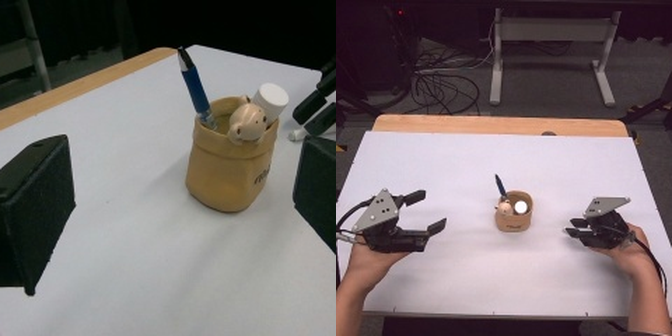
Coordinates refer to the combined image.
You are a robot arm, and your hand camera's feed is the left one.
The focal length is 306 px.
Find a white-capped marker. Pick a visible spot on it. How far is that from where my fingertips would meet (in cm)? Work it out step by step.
Where the fingertips would meet: at (189, 173), depth ~ 11.2 cm
White-capped marker: at (271, 101), depth ~ 23.7 cm
Forward = object depth - fingertip depth = 23.7 - 11.2 = 12.5 cm
Right of the fingertips ~ 7.5 cm
Down from the fingertips ~ -5.4 cm
Total distance = sqrt(forward**2 + right**2 + down**2) = sqrt(12.5**2 + 7.5**2 + (-5.4)**2) = 15.5 cm
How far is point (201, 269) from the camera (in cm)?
23.6
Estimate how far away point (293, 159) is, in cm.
34.2
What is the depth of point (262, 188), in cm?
28.6
